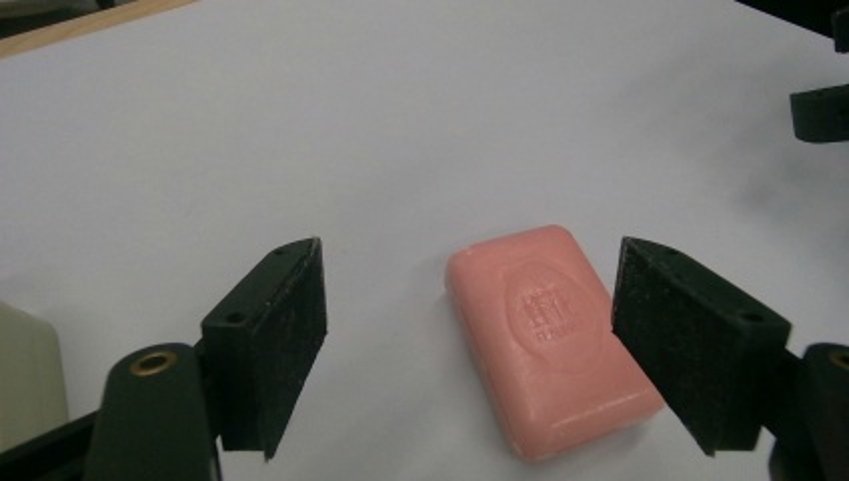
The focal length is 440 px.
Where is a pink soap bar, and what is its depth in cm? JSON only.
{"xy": [569, 387], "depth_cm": 13.6}
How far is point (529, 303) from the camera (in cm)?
15.2
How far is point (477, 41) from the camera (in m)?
0.297
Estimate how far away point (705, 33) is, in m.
0.308
